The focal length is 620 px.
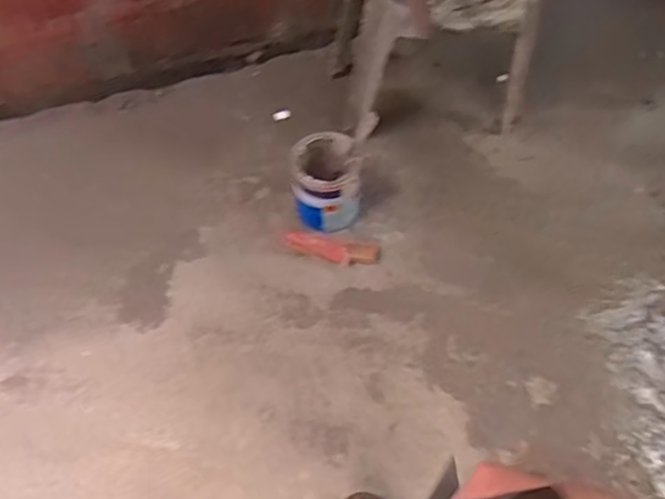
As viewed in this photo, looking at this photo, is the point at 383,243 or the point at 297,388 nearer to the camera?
the point at 297,388

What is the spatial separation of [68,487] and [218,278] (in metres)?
0.540

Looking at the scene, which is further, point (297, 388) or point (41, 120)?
point (41, 120)

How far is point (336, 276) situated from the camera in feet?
4.915

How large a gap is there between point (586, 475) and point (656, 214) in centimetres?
65.6

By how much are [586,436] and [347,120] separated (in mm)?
946

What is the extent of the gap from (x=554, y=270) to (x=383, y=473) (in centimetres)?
63.0

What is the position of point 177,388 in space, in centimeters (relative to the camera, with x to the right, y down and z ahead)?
(-34.6, 31.0, 138.2)

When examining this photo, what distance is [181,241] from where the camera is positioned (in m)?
1.540

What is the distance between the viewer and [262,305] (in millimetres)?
1445

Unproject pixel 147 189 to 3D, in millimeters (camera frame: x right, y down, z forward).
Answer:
(-478, -154, 1595)

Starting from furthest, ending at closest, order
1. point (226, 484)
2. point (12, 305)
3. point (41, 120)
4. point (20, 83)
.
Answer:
point (20, 83) → point (41, 120) → point (12, 305) → point (226, 484)

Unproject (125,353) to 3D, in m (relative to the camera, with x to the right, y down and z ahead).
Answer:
(-0.474, 0.237, 1.411)

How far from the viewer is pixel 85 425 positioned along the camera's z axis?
1335 millimetres

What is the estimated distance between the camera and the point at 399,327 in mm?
1442

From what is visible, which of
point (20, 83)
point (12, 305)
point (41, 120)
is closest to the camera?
point (12, 305)

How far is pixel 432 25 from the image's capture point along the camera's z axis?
4.145 ft

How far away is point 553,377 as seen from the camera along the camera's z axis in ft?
4.470

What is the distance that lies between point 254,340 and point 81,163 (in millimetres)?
669

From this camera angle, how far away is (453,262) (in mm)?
1542

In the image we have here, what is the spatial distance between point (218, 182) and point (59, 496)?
79.2 cm

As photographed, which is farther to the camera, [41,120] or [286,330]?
[41,120]

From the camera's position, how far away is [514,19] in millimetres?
1288
